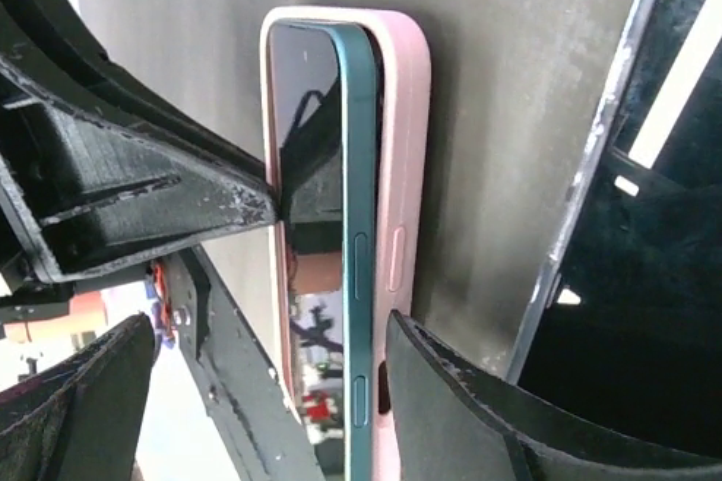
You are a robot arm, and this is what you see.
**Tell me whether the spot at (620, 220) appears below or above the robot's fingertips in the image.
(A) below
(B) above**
B

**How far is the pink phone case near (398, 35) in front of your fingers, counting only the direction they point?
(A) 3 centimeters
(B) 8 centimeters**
A

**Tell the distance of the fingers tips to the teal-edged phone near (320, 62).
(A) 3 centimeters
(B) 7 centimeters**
B

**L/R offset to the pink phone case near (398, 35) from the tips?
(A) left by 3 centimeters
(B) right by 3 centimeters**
B

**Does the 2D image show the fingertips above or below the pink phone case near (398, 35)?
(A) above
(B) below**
B

